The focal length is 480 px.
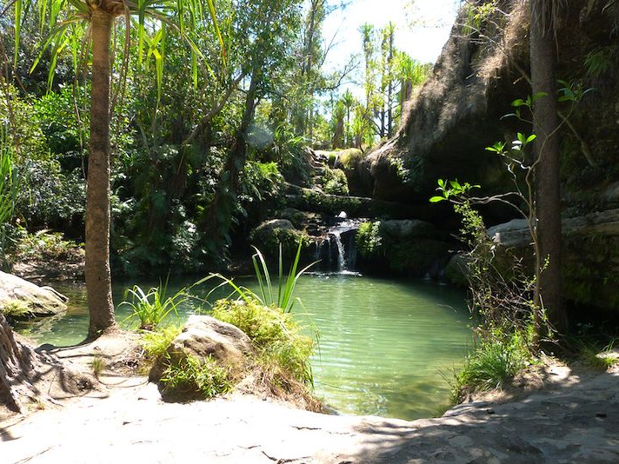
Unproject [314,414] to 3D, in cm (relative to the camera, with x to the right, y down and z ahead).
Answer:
(3, 117, 306)

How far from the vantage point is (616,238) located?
6.09 m

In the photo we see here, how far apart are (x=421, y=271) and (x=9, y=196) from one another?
1132cm

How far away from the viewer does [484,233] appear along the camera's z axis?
5506 mm

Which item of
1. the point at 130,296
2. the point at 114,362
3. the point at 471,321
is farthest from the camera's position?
the point at 130,296

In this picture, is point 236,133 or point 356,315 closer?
point 356,315

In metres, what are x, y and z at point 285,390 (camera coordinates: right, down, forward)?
(-0.19, 1.28, 3.85)

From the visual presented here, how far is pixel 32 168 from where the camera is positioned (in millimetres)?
12547

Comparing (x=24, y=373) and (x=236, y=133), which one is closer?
(x=24, y=373)

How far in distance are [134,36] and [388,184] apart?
12.1 meters

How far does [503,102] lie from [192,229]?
948 cm

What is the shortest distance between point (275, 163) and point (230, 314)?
14439 millimetres

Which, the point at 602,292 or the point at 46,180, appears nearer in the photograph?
the point at 602,292

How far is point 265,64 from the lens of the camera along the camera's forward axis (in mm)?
15410

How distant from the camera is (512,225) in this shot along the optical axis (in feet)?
27.0

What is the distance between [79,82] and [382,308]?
12417mm

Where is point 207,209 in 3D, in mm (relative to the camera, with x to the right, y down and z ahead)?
(-3324, -721, 15599)

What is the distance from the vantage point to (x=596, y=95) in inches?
239

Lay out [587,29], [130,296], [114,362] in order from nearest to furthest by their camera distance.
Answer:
1. [114,362]
2. [587,29]
3. [130,296]

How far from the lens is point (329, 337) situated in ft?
24.1

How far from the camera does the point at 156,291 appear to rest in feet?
17.6

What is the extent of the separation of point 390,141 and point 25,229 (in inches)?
468

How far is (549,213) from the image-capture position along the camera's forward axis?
186 inches
